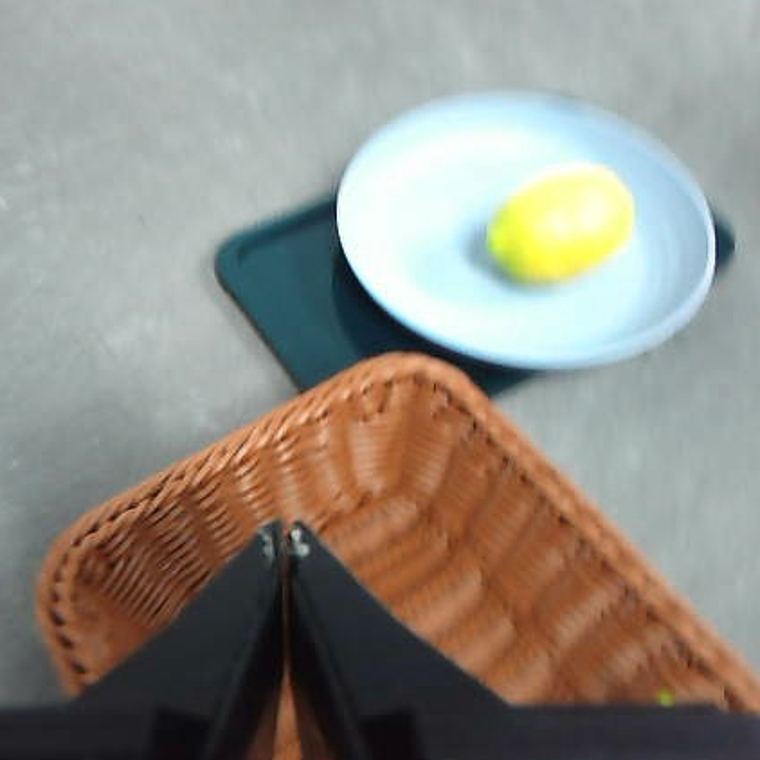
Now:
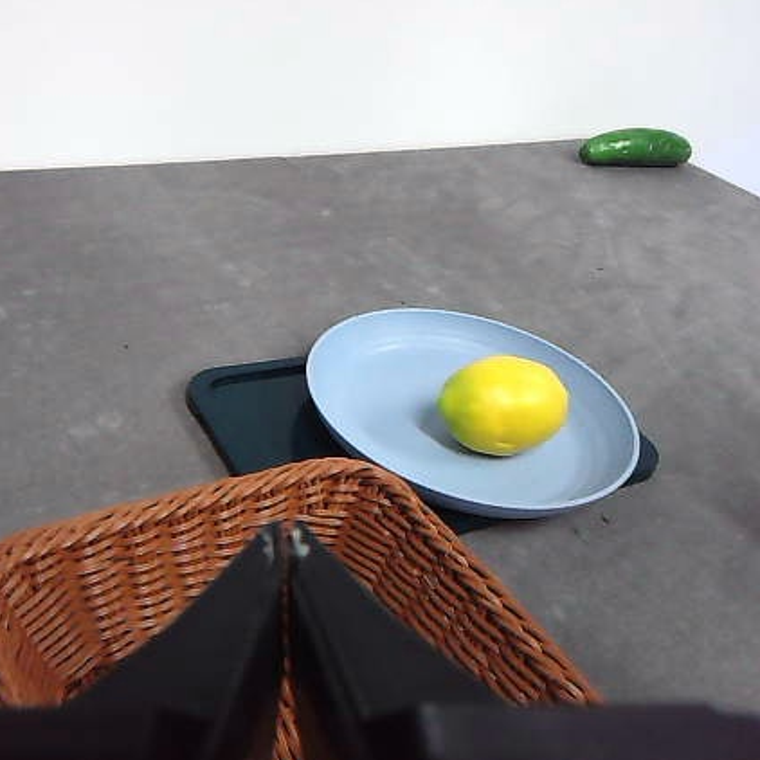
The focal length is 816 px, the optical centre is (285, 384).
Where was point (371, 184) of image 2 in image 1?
out of view
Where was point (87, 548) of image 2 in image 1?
[153, 515]
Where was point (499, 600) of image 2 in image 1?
[571, 502]
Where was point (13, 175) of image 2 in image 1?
out of view
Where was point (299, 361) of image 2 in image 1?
[328, 200]
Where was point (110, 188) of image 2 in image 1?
out of view
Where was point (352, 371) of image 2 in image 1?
[387, 203]
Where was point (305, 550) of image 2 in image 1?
on the gripper
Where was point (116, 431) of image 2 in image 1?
[151, 330]
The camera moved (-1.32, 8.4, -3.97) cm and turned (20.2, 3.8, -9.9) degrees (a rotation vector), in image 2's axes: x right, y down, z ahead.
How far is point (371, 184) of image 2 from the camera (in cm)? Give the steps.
Match in image 1: out of view, so can't triangulate
Estimated depth ≈ 84.5 cm
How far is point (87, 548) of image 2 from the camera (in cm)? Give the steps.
Match in image 1: (153, 515)
Lens distortion: small
Without the rotation = (153, 515) rotated by (-20.2, -3.8, 9.9) degrees = (25, 810)
Disparity in y = 810 - 548 = 262 px
Pixels from centre = 810 - 384 = 426 px
Depth = (focal length · move down - pixels from centre · move ahead) / disparity = (816 · 8.4 - 426 · (-3.97)) / 262 = (6854.4 - (-1691.22)) / 262 = 8545.62 / 262 = 32.6 cm
